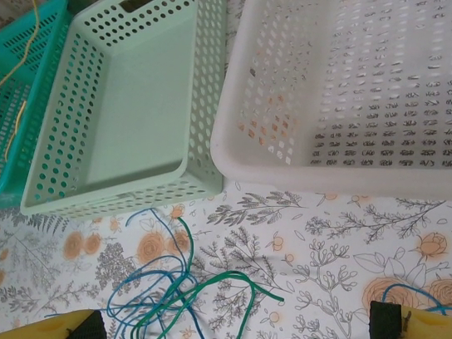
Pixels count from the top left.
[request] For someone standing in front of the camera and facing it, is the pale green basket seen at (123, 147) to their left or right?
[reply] right
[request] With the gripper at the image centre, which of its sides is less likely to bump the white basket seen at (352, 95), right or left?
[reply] left
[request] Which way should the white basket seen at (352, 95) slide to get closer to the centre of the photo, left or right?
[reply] left
